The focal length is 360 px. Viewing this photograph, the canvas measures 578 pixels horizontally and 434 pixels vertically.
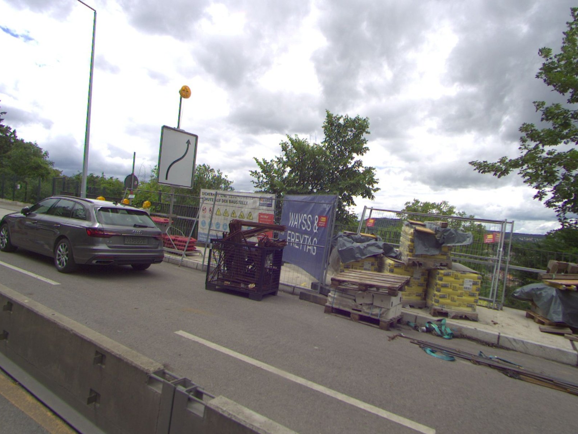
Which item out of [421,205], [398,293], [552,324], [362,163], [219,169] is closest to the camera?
[398,293]

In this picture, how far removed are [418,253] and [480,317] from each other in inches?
68.4

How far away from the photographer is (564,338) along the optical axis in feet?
18.4

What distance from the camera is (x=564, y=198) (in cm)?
926

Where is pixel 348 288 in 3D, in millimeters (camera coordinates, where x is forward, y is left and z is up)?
(6088, -1036, -1179)

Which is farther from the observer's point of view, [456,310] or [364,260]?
[364,260]

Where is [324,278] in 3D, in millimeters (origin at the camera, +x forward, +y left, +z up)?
(7410, -741, -1242)

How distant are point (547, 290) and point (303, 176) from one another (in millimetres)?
8225

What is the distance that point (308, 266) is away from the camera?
8358 millimetres

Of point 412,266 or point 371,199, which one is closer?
point 412,266

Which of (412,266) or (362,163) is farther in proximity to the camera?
(362,163)

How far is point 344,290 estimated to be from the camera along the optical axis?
6212mm

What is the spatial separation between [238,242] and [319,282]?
7.79 ft

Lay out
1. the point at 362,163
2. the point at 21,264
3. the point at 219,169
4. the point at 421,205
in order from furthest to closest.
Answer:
the point at 219,169 > the point at 421,205 > the point at 362,163 > the point at 21,264

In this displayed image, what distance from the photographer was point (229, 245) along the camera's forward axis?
7001mm

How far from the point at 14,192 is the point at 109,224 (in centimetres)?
2811

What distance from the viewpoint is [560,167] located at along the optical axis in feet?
28.0

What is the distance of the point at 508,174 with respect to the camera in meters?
9.09

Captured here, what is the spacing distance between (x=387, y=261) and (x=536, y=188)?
20.0 ft

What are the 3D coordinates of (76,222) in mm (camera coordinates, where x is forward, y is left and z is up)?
(7077, 4052, -112)

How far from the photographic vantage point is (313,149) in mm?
11764

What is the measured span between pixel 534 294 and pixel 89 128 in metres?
19.5

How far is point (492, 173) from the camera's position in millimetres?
9513
